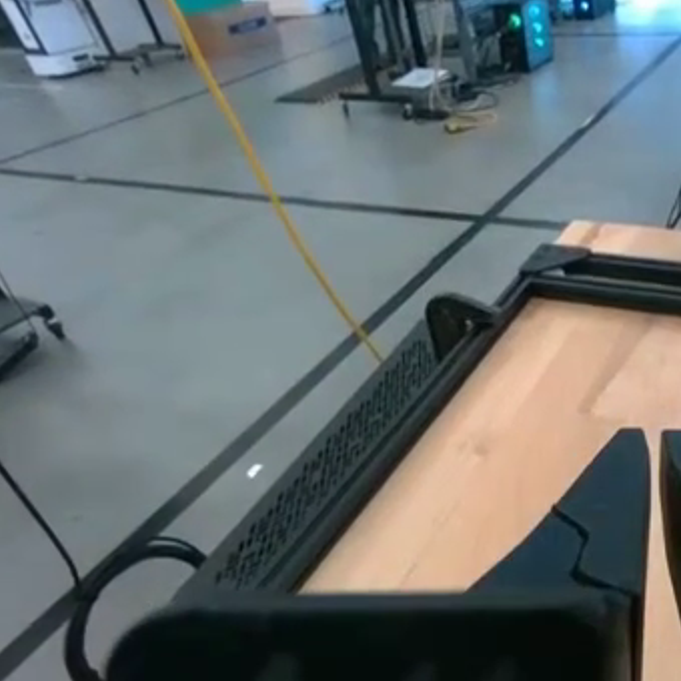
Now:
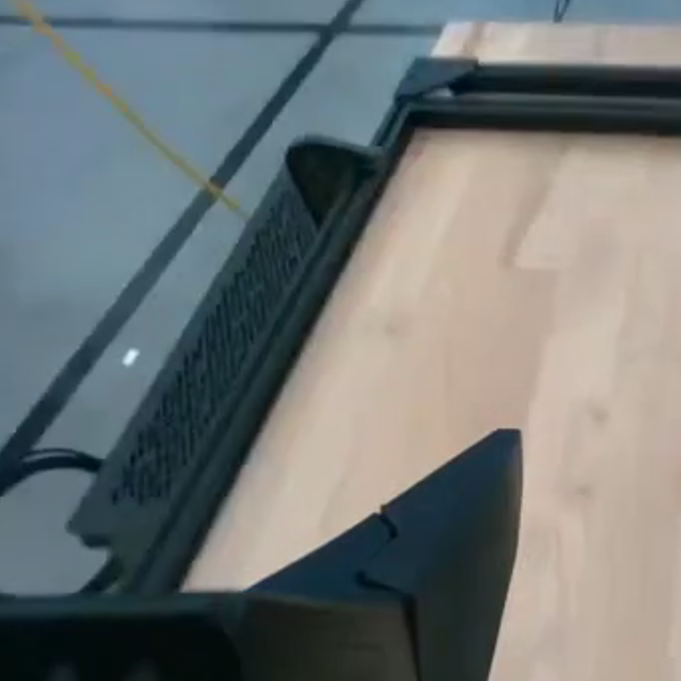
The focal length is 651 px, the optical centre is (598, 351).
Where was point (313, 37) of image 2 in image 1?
[468, 224]
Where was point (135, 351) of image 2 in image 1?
[259, 466]
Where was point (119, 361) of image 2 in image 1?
[244, 473]
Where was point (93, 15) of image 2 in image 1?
[304, 195]
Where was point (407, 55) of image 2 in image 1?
[536, 242]
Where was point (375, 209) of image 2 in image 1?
[486, 355]
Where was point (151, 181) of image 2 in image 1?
[311, 325]
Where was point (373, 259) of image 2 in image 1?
[476, 393]
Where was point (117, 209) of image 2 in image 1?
[278, 344]
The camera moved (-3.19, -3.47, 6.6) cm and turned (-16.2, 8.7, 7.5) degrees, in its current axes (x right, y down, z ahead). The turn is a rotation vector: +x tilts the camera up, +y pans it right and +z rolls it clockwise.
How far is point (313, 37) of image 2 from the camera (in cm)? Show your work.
Match in image 1: (468, 224)
Lens distortion: small
Without the rotation = (468, 224) rotated by (16.2, -8.7, -7.5) degrees = (310, 33)
Disparity in y = 33 - 37 = -4 px, too small to triangulate
Estimated depth: about 241.5 cm
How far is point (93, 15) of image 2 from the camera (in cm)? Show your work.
Match in image 1: (304, 195)
Lens distortion: too large to triangulate
Estimated depth: about 262.9 cm
